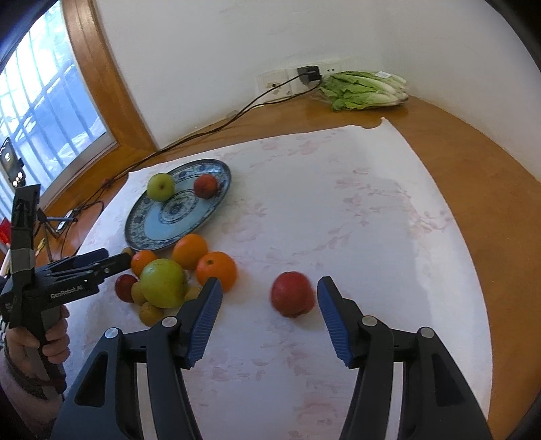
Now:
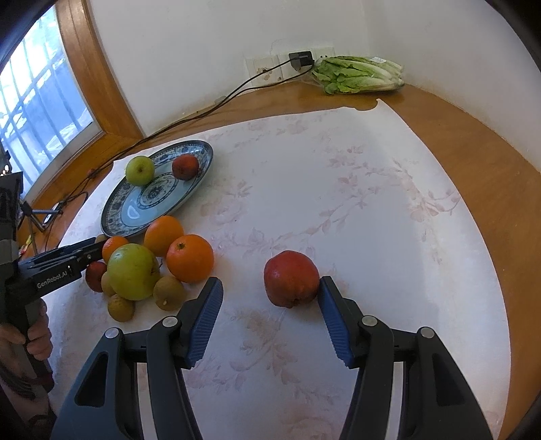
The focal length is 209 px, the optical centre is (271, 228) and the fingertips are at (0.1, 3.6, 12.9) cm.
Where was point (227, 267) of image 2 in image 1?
[247, 280]
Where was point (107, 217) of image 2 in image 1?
[130, 231]
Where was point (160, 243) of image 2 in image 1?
[189, 259]
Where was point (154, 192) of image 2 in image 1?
[175, 208]
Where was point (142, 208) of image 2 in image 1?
[164, 223]
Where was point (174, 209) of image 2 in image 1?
[198, 227]
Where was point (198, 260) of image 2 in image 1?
[224, 274]
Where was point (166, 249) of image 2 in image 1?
[195, 264]
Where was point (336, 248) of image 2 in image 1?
[341, 263]
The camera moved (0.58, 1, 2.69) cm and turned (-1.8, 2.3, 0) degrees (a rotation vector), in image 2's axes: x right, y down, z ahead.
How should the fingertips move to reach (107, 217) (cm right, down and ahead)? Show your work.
Same point in image 1: (130, 231)
Lens distortion: too large to triangulate
Depth by eye ≈ 21.2 cm
Right of the camera ≈ -21.6 cm
Down from the camera ≈ -1.5 cm
From the fingertips = (right, down, depth) − fingertips = (-21.6, -1.5, 21.2) − (0.1, 3.6, 12.9) = (-21.7, -5.1, 8.3) cm
If I closed now, would that point be between the fingertips? no
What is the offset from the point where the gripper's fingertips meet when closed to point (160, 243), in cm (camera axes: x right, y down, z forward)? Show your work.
Same point in image 1: (189, 259)
Lens distortion: too large to triangulate
Depth by eye ≈ 15.3 cm
Right of the camera ≈ -9.1 cm
Down from the camera ≈ 1.2 cm
From the fingertips = (right, down, depth) − fingertips = (-9.1, 1.2, 15.3) − (0.1, 3.6, 12.9) = (-9.2, -2.4, 2.4) cm
If I closed now, would that point be between the fingertips? no
